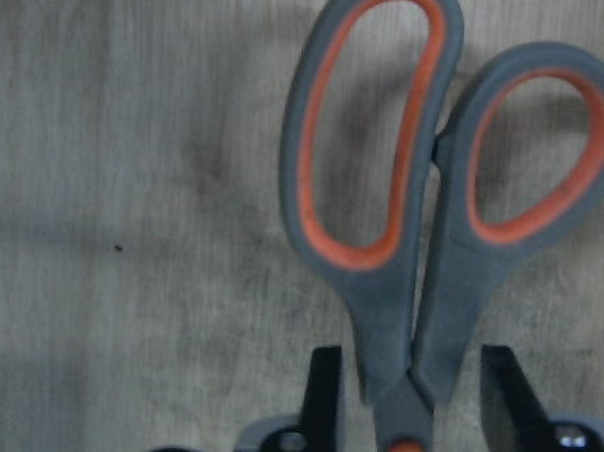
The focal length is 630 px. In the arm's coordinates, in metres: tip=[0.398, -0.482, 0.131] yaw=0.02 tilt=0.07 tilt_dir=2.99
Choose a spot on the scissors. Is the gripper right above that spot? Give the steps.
Scissors: at (407, 369)
Going straight down, the gripper lands at: (410, 376)
Error right in the picture ≈ 0.000 m
Error up in the picture ≈ 0.002 m
Picture right, in the arm's axes = (cos(yaw), sin(yaw)) = (cos(0.02), sin(0.02)) = (1.000, 0.020)
Picture up, in the arm's axes = (-sin(yaw), cos(yaw)) = (-0.020, 1.000)
Move = error right × picture right + error up × picture up = 0.000 × (1.000, 0.020) + 0.002 × (-0.020, 1.000) = (0.000, 0.002) m
New position = tip + move = (0.398, -0.482) + (0.000, 0.002) = (0.398, -0.480) m
Length of the move = √(0.000² + 0.002²) = 0.002 m
Lined up (within 0.02 m)? 0.002 < 0.02, so yes
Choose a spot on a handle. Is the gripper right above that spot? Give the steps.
Handle: at (375, 276)
Going straight down, the gripper lands at: (410, 376)
Error right in the picture ≈ -0.007 m
Error up in the picture ≈ 0.031 m
Picture right, in the arm's axes = (cos(yaw), sin(yaw)) = (cos(0.02), sin(0.02)) = (1.000, 0.020)
Picture up, in the arm's axes = (-sin(yaw), cos(yaw)) = (-0.020, 1.000)
Move = error right × picture right + error up × picture up = -0.007 × (1.000, 0.020) + 0.031 × (-0.020, 1.000) = (-0.008, 0.031) m
New position = tip + move = (0.398, -0.482) + (-0.008, 0.031) = (0.390, -0.451) m
Length of the move = √((-0.008)² + 0.031²) = 0.032 m
Lined up (within 0.02 m)? 0.032 ≥ 0.02, so no
